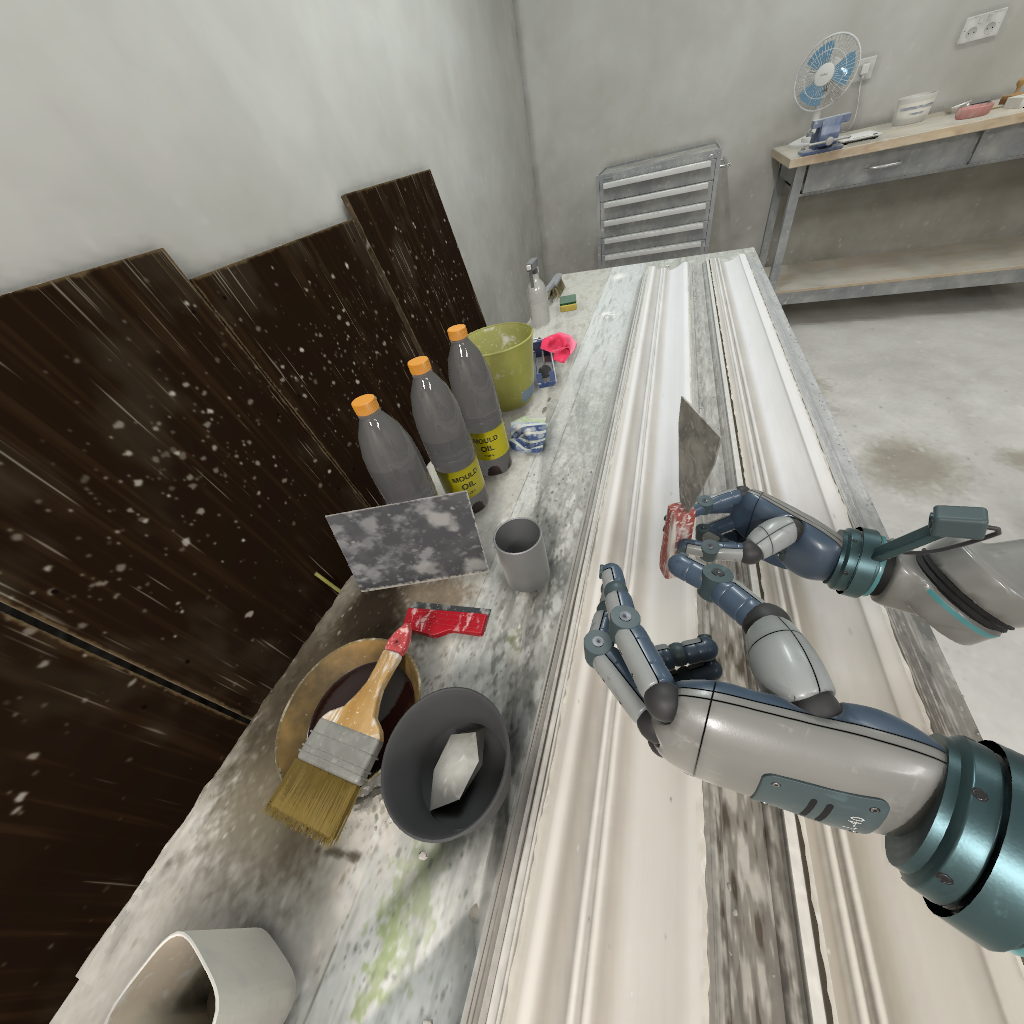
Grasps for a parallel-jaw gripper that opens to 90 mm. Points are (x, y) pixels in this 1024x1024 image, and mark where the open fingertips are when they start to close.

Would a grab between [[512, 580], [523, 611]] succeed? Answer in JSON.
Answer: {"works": false, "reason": "misses"}

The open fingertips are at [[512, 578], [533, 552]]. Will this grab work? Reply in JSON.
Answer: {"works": false, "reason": "slips"}

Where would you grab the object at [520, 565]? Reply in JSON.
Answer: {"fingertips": [[497, 570], [553, 551]]}

